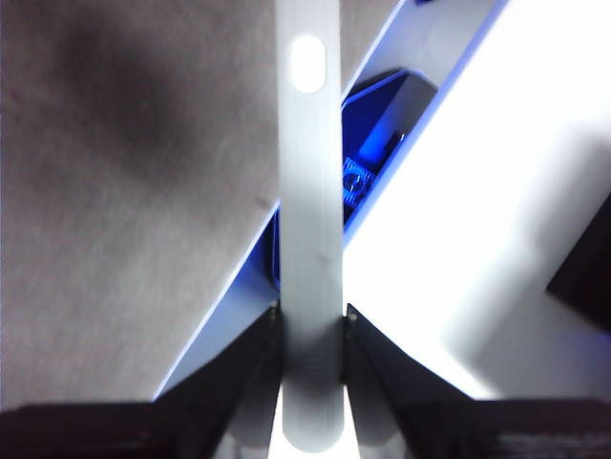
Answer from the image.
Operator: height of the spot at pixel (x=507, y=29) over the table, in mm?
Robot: Its height is 0 mm.
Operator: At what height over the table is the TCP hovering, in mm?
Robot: I'd estimate 125 mm.
